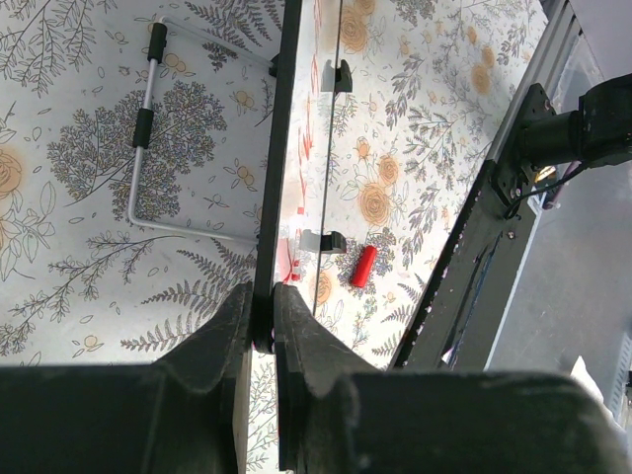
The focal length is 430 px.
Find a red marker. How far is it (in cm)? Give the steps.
Pixel: (369, 252)
Opposite edges: (356, 286), (373, 245)
Apparent span = sqrt((373 - 356)^2 + (286 - 245)^2) = 44 px
Physical span: about 4.2 cm
Depth = focal length * physical span / apparent span = 430 * 4.2 / 44 = 41.0 cm
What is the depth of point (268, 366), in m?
0.337
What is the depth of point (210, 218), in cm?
31.7
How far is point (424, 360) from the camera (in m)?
0.439
